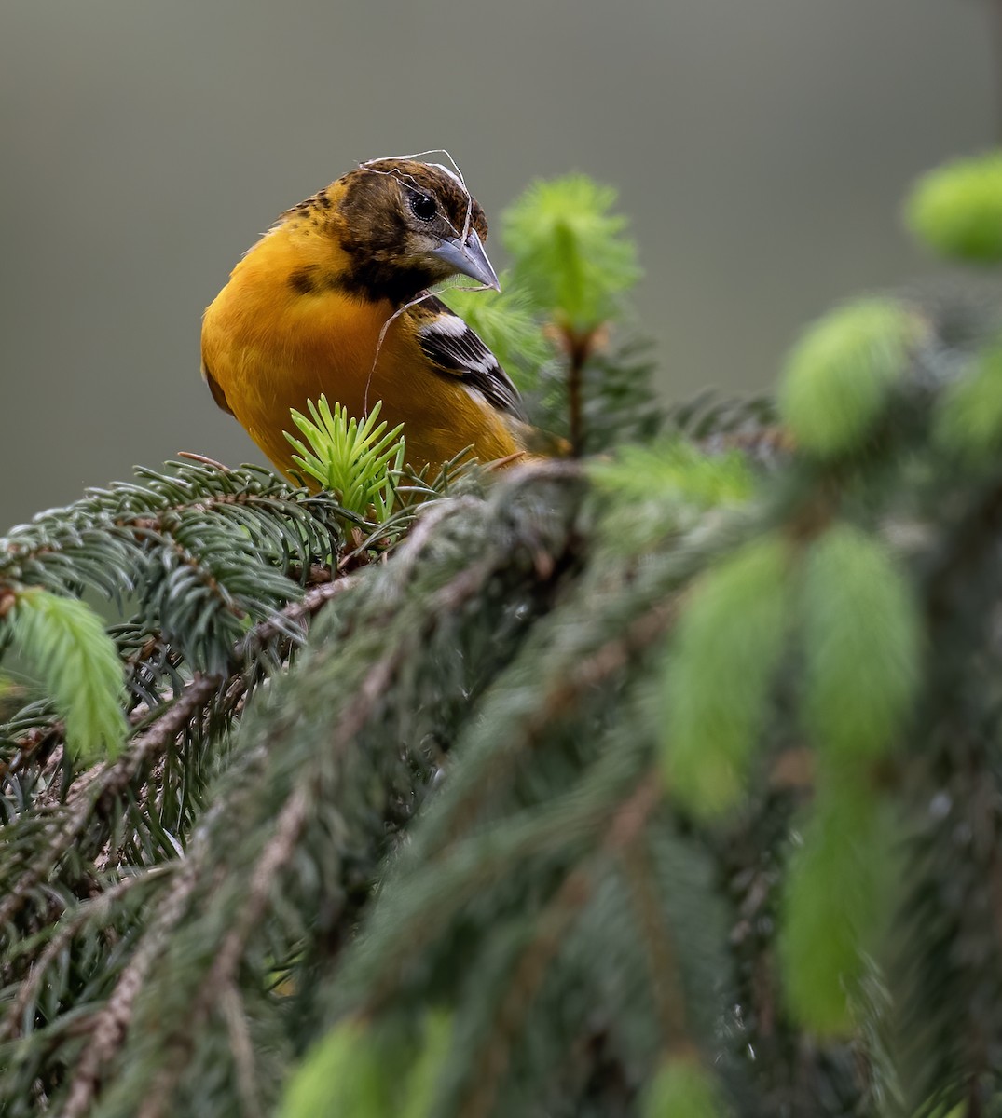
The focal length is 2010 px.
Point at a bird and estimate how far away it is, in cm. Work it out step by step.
Pixel: (367, 320)
Edge pixels: (233, 270), (516, 389)
Apparent span = sqrt((516 - 233)^2 + (389 - 270)^2) = 307 px
Actual span: about 7.4 cm
Depth = focal length * actual span / apparent span = 2010 * 7.4 / 307 = 48.4 cm
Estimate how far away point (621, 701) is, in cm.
25.0
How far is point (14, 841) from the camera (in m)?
0.284
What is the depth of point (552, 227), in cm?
26.9
